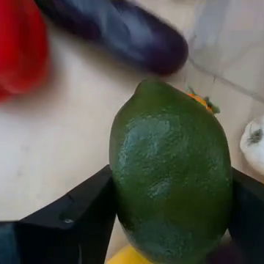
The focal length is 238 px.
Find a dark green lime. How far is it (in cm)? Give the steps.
Pixel: (168, 172)
Opposite edges: (112, 171), (232, 171)
Apparent size = 232 - 112 = 120 px
True size ~ 4.3 cm
Depth = focal length * true size / apparent size = 238 * 4.3 / 120 = 8.5 cm
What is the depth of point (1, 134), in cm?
17.0
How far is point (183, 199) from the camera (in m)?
0.08
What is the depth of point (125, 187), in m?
0.08
